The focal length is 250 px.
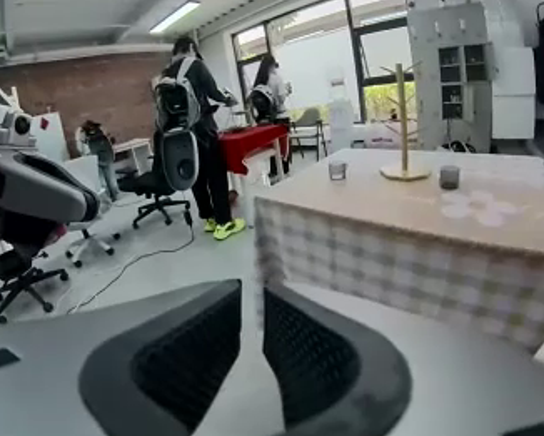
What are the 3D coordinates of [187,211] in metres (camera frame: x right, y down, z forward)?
(-0.828, -0.049, 2.428)

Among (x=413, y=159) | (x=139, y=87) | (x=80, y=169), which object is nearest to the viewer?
(x=413, y=159)

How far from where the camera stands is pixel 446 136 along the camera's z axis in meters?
2.625

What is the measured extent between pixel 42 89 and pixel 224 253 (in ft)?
13.173

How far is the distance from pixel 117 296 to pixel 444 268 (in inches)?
70.25

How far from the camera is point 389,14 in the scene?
270.5 centimetres

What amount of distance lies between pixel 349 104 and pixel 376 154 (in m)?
2.747

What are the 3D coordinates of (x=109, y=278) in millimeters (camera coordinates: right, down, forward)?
(-1198, 495, 1712)

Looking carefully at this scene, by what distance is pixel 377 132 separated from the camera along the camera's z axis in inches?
132.74

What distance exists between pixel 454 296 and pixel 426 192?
0.261 m

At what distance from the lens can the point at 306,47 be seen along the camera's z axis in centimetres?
366.0

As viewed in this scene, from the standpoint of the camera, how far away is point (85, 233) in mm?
2034

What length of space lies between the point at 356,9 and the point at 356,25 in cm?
26.3

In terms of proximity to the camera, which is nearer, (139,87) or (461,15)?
(461,15)

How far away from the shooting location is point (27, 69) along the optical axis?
8.059 feet

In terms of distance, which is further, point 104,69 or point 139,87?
point 139,87

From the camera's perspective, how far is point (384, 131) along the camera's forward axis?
130.34 inches

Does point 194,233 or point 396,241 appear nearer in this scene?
point 396,241

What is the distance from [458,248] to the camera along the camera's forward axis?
0.418 meters

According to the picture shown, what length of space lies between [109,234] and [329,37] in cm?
417.1

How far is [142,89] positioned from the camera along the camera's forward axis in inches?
159.95

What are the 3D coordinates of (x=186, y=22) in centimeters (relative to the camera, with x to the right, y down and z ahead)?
(-163.2, -365.4, 371.8)

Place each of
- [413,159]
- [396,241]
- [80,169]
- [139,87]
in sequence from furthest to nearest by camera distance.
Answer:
[139,87], [80,169], [413,159], [396,241]
